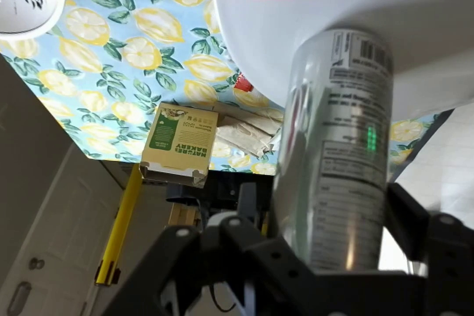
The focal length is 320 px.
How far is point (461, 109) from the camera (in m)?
1.568
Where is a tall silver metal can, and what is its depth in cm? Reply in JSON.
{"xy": [336, 131], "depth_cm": 14.0}
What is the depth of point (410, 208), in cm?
13.2
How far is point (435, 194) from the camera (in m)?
2.266
